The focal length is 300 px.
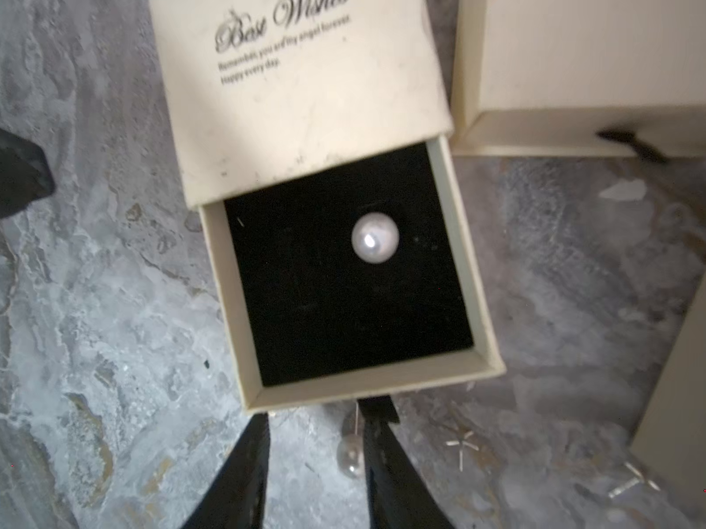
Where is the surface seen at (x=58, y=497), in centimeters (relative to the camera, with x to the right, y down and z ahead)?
(-15.0, 11.1, 13.5)

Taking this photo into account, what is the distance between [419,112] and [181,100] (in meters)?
0.076

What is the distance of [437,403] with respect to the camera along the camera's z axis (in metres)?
0.116

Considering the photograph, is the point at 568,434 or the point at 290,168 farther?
the point at 568,434

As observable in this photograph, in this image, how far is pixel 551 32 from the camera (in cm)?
7.6

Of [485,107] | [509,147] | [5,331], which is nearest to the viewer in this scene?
[485,107]

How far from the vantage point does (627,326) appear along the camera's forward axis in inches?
4.32

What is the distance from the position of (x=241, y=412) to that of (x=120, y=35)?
0.556 feet

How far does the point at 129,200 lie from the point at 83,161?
0.032m

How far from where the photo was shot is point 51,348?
0.133 meters

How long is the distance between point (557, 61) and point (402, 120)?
0.120 feet

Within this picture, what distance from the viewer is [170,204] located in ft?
0.408

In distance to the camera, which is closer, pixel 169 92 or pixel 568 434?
pixel 169 92

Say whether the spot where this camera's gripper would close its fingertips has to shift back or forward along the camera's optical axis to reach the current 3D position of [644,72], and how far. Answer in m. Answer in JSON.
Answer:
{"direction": "back", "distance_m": 0.021}

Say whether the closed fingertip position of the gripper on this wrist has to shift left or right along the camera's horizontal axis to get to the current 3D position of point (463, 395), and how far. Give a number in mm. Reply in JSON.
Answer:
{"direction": "right", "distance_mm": 50}

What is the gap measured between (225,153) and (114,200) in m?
0.080

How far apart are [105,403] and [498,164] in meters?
0.196

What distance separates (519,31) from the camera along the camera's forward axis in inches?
3.00

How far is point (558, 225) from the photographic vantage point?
110 millimetres

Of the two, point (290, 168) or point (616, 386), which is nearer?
point (290, 168)

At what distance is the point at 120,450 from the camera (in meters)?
0.130

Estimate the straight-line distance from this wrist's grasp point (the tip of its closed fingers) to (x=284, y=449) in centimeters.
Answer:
4.0

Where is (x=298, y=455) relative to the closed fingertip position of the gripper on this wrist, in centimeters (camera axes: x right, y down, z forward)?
(-1.2, 2.4, 2.7)

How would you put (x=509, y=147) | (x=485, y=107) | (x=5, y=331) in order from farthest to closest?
(x=5, y=331) > (x=509, y=147) > (x=485, y=107)

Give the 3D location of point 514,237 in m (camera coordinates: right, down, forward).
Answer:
(0.056, -0.009, 0.112)

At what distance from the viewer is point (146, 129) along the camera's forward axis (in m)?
0.124

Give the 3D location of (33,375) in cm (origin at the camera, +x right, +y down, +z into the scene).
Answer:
(-16.4, 5.4, 13.4)
